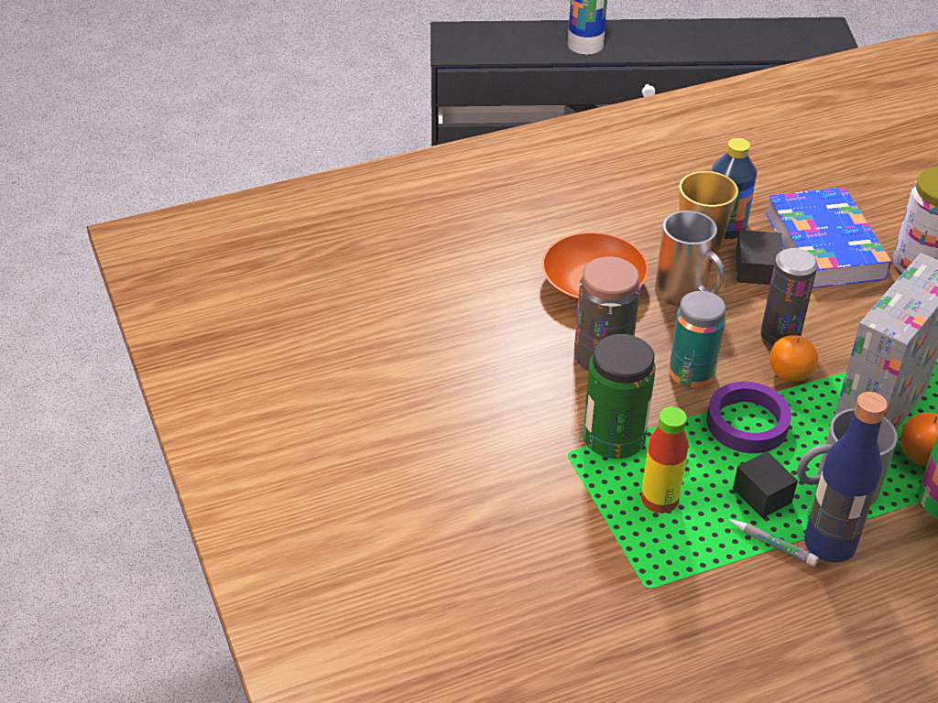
straight-line distance the jar near <618, 395> to the box near <897, 344>:
32 cm
the spot at pixel <602, 252> vs the box near <897, 344> nearer camera:
the box near <897, 344>
the spot at pixel <144, 112> to the spot at pixel <695, 361> dist:
226 cm
distance between the spot at pixel <782, 487> and the spot at pixel <538, 511>:
28 cm
range to the jar near <618, 395>:
162 cm
front-most of the spot at pixel <538, 511>, the spot at pixel <144, 112>:
the spot at pixel <538, 511>
the spot at pixel <624, 251> distance to camera:
196 cm
